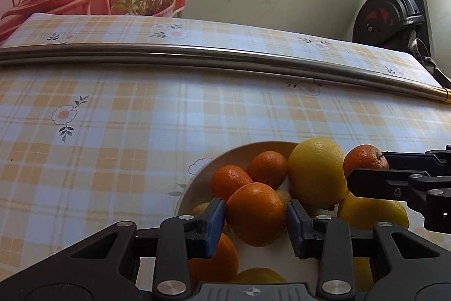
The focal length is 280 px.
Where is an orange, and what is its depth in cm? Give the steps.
Position in the image: (255, 213)
Endpoints: (251, 246), (259, 182)
Size in pixels = sqrt((259 - 251)**2 + (246 - 182)**2) = 64 px
Actual size ~ 3.3 cm
Distance = focal length * actual size / size in pixels = 280 * 3.3 / 64 = 14.4 cm
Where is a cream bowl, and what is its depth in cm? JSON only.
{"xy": [203, 174], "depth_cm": 22.1}
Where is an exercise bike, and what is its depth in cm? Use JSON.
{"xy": [401, 12], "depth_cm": 108.5}
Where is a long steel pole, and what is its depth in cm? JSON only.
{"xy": [203, 58], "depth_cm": 35.3}
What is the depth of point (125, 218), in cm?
20.6
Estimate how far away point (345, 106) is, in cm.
38.6
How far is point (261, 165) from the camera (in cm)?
23.1
